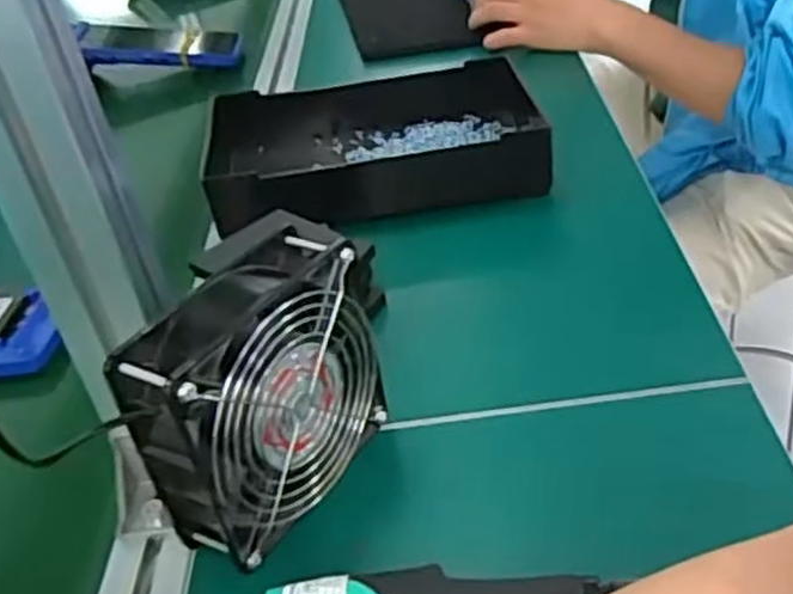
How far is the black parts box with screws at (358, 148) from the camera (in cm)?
71.0
